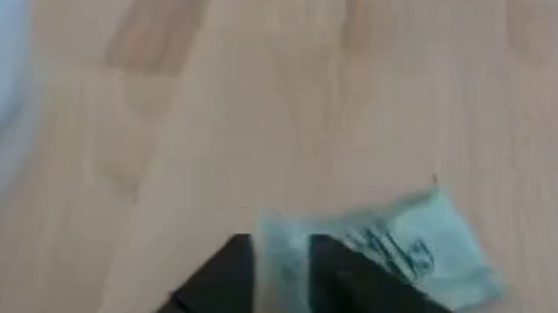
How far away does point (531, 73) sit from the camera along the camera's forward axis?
15.6 cm

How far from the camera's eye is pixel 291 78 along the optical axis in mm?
154

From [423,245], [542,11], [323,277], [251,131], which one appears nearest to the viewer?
[323,277]

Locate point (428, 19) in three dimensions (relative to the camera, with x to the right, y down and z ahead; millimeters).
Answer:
(46, -43, 168)

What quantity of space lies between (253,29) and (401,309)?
0.114 m

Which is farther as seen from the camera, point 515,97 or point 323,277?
point 515,97

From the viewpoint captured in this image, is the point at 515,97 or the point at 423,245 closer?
the point at 423,245

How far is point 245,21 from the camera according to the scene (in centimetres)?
16.7

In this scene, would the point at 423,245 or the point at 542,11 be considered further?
the point at 542,11

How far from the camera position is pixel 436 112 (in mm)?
148

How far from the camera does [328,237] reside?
10.6 cm

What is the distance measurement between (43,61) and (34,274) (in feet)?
0.234

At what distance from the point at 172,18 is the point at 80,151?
56 mm

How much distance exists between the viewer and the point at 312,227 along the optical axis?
0.128 meters

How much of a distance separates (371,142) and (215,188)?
4.4 centimetres

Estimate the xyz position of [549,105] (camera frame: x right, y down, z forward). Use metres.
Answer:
(0.074, -0.014, 0.150)

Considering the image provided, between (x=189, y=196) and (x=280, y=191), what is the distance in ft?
0.077

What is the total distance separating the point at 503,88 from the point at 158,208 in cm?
10.3

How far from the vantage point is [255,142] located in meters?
0.142

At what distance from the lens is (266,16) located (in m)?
0.168

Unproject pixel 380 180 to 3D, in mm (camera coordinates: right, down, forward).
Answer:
(26, 6, 136)

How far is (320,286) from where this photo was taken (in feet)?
0.308

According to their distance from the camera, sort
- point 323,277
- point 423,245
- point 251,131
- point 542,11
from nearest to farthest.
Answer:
1. point 323,277
2. point 423,245
3. point 251,131
4. point 542,11
